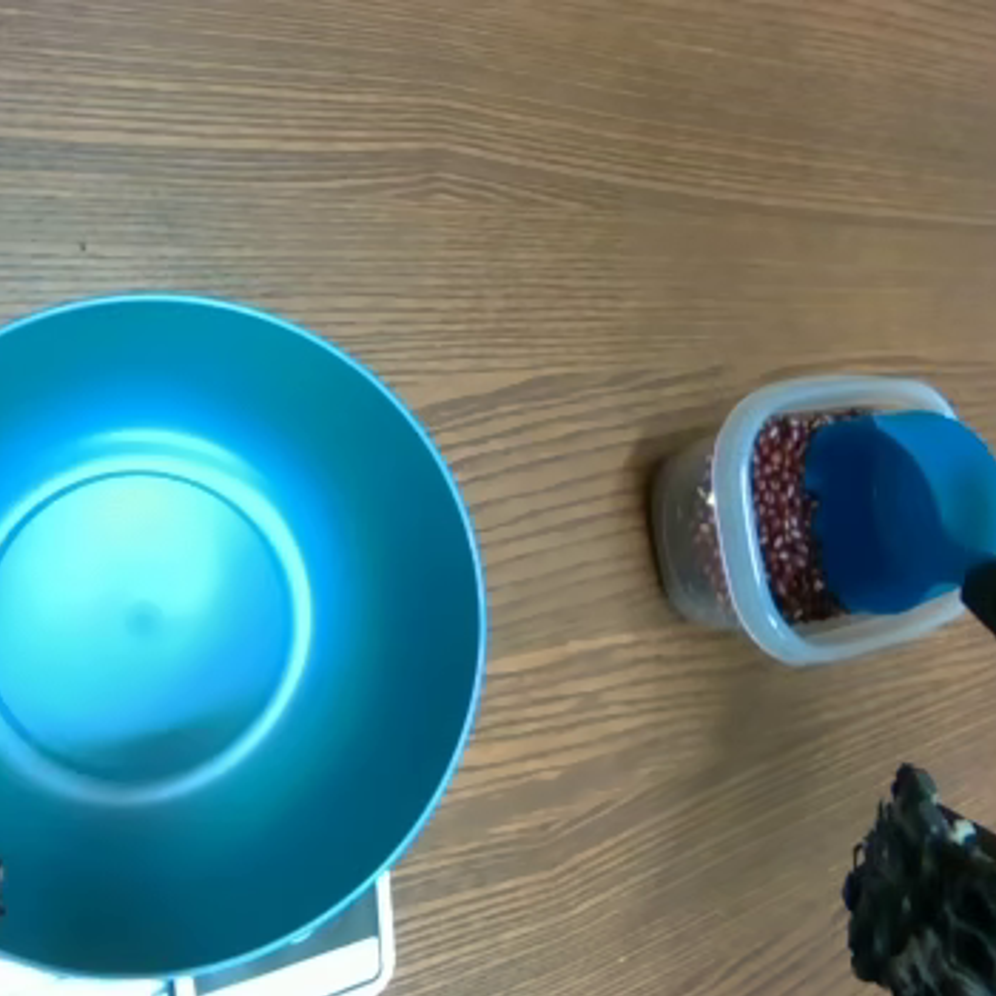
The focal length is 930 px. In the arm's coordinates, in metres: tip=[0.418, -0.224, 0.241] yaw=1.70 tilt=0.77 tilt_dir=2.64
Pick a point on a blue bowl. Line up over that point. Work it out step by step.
Blue bowl: pixel (140, 630)
Spot straight below the gripper: (88, 710)
Gap right in the picture ≈ 0.014 m
Gap up in the picture ≈ 0.024 m
Picture right, in the arm's axes = (cos(yaw), sin(yaw)) = (cos(1.70), sin(1.70)) = (-0.129, 0.992)
Picture up, in the arm's axes = (-sin(yaw), cos(yaw)) = (-0.992, -0.129)
Move = gap right × picture right + gap up × picture up = 0.014 × (-0.129, 0.992) + 0.024 × (-0.992, -0.129) = (-0.026, 0.011) m
Goal = tip + move = (0.418, -0.224) + (-0.026, 0.011) = (0.392, -0.213) m
Distance to move = √((-0.026)² + 0.011²) = 0.028 m
Lined up before moving (within 0.02 m)? 0.028 ≥ 0.02, so no
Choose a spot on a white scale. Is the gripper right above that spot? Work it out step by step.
White scale: pixel (311, 980)
Spot straight below the gripper: (88, 710)
Gap right in the picture ≈ 0.081 m
Gap up in the picture ≈ -0.095 m
Picture right, in the arm's axes = (cos(yaw), sin(yaw)) = (cos(1.70), sin(1.70)) = (-0.129, 0.992)
Picture up, in the arm's axes = (-sin(yaw), cos(yaw)) = (-0.992, -0.129)
Move = gap right × picture right + gap up × picture up = 0.081 × (-0.129, 0.992) + (-0.095) × (-0.992, -0.129) = (0.084, 0.093) m
Goal = tip + move = (0.418, -0.224) + (0.084, 0.093) = (0.502, -0.131) m
Distance to move = √(0.084² + 0.093²) = 0.125 m
Lined up (within 0.02 m)? 0.125 ≥ 0.02, so no
